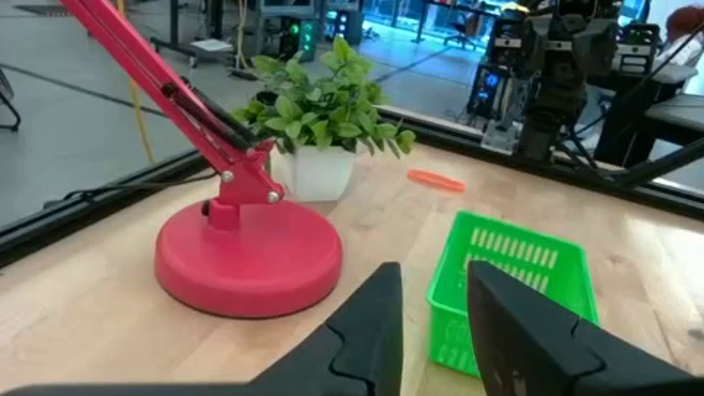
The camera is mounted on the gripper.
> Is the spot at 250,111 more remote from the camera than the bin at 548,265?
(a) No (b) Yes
b
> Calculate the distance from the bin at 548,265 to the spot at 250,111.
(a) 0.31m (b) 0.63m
a
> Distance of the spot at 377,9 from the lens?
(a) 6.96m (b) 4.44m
b
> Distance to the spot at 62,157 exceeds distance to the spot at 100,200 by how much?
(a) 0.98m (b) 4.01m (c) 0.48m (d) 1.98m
d
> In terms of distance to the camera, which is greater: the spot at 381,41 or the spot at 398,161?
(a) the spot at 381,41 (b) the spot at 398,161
a
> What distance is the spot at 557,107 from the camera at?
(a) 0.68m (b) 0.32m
a
